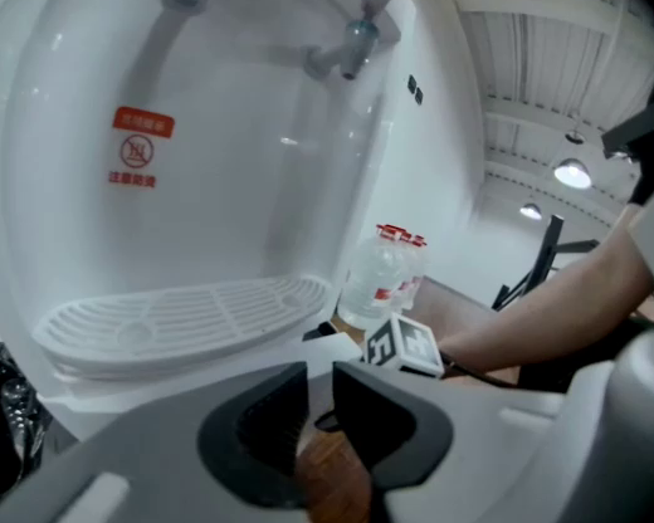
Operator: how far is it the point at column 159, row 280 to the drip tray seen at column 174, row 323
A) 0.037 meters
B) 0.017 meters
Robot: A) 0.037 meters
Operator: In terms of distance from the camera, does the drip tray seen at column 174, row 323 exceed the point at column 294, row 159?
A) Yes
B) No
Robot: B) No
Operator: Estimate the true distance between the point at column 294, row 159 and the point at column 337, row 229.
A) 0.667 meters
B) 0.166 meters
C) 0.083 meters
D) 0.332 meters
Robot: C) 0.083 meters
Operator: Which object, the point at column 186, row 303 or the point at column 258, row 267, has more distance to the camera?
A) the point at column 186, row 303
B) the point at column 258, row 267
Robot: B) the point at column 258, row 267
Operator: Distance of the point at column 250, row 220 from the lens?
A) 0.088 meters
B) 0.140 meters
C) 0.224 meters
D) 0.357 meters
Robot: B) 0.140 meters
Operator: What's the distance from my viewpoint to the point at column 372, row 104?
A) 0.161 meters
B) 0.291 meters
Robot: A) 0.161 meters
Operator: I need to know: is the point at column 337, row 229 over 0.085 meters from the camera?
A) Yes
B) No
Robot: A) Yes
